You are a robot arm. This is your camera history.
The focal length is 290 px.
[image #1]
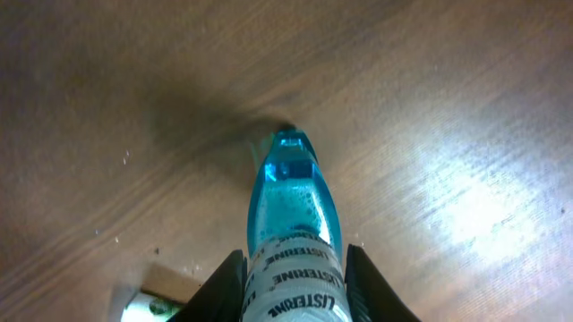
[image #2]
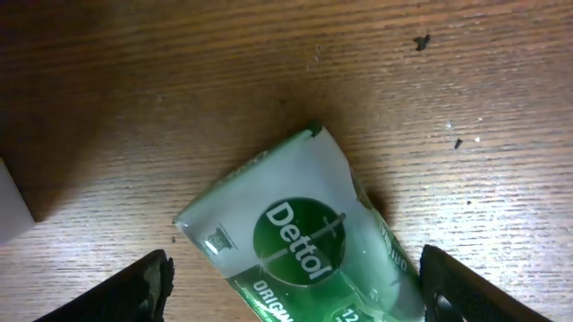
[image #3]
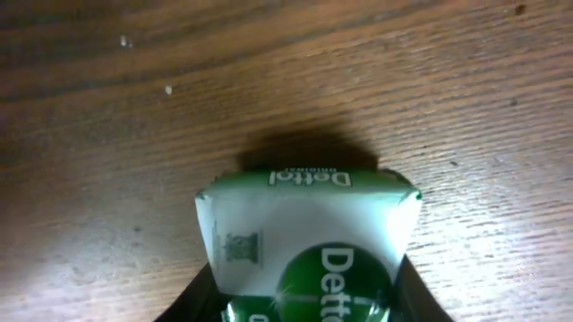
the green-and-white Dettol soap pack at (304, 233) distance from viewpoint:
6.7 centimeters
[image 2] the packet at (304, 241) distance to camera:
8.2 centimeters
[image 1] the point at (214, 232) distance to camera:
25.5 centimeters
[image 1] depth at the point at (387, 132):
23.6 centimeters
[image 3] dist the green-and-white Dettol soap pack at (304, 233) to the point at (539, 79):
8.4 centimeters
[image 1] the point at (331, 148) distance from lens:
23.9 centimeters
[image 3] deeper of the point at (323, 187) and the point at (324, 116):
the point at (324, 116)
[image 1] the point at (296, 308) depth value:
6.8 centimeters
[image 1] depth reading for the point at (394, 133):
23.6 centimeters
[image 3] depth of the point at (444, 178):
9.4 centimeters
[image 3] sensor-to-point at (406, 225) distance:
6.7 centimeters
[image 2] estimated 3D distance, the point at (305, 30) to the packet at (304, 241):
6.7 centimeters
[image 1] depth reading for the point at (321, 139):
23.7 centimeters
